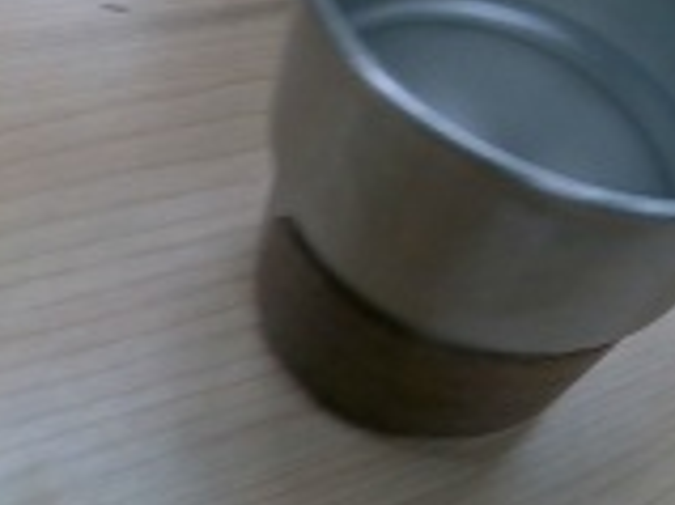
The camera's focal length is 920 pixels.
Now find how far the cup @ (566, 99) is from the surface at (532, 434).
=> about 6 centimeters
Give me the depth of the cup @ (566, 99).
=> about 17 centimeters
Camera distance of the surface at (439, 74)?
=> about 16 centimeters
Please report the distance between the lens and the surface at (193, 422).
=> about 17 centimeters
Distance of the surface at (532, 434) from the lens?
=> about 18 centimeters
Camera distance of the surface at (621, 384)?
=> about 19 centimeters
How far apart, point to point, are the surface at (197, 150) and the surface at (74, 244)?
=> about 4 centimeters
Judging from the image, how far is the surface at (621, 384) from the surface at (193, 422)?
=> about 8 centimeters
